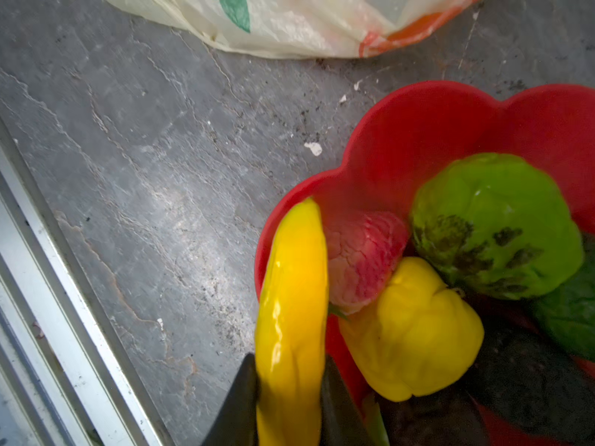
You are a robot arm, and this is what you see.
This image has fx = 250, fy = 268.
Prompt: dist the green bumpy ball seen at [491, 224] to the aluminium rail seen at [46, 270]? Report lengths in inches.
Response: 11.2

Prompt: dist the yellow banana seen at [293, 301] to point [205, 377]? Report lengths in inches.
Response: 5.9

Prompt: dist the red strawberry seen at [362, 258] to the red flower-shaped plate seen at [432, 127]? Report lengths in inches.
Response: 3.5

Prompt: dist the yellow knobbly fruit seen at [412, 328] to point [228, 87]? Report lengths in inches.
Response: 7.3

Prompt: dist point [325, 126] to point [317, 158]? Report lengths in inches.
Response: 0.9

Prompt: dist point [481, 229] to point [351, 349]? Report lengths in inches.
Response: 3.3

